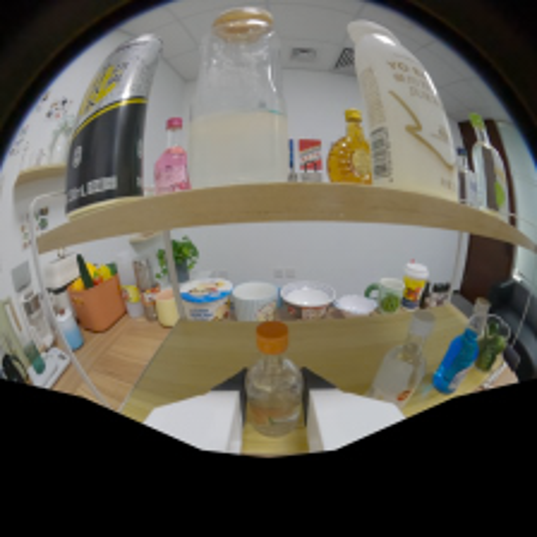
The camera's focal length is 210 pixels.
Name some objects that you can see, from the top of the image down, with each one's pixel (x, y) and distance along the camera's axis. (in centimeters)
- clear glass bottle: [351, 159], 16.2 cm
- pink bottle: [171, 169], 16.9 cm
- green potted plant: [185, 255], 124.7 cm
- white bottle: [125, 262], 52.0 cm
- yellow cup with white lid: [415, 274], 51.2 cm
- white bowl: [303, 298], 56.2 cm
- white bowl: [348, 305], 55.8 cm
- orange basket: [99, 308], 45.7 cm
- clear glass bottle: [401, 370], 10.8 cm

